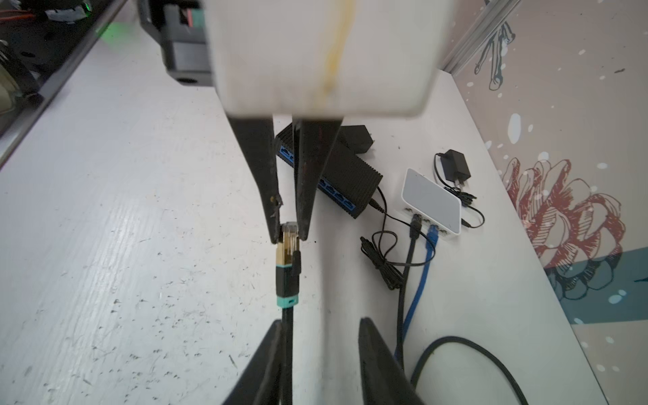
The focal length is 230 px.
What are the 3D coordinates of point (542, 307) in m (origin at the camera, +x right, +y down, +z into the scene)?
(0.342, 0.158, 0.352)

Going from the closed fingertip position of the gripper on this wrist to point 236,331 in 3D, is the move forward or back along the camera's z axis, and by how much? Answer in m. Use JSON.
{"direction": "forward", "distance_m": 0.106}

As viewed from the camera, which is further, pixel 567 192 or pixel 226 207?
pixel 567 192

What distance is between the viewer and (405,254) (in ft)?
1.00

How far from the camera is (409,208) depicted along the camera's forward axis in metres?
0.33

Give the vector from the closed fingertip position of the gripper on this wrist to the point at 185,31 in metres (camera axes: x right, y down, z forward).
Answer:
(-0.047, -0.105, -0.016)

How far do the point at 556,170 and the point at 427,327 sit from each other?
41.6 cm

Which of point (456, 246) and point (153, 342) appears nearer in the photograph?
point (153, 342)

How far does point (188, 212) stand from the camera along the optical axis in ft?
0.76

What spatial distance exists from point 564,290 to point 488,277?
19.2 centimetres

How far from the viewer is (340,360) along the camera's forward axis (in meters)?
0.22

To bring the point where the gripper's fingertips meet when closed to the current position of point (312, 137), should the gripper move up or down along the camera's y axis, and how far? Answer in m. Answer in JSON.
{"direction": "up", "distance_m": 0.076}

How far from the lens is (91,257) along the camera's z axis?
0.19 metres

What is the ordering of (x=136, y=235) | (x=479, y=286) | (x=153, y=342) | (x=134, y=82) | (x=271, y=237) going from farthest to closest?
(x=479, y=286) > (x=134, y=82) > (x=136, y=235) > (x=153, y=342) > (x=271, y=237)

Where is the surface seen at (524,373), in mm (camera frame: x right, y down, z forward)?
(254, 206, 286)

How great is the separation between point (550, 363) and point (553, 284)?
0.17 metres

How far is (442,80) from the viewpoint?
23.99 inches

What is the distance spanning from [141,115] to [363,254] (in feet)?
0.99

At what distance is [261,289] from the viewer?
0.730 ft

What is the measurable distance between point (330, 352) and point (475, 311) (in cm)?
21.2

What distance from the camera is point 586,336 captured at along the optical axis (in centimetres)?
36.9

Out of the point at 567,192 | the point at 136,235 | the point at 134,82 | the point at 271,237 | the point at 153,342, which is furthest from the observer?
the point at 567,192

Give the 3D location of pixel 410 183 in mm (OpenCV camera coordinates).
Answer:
(130, -21, 339)

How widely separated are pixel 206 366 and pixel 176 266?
0.08m

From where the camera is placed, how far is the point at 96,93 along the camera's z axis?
0.831ft

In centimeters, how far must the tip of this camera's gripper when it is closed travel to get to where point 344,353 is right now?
15.9

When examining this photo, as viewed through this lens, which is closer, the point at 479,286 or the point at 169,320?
the point at 169,320
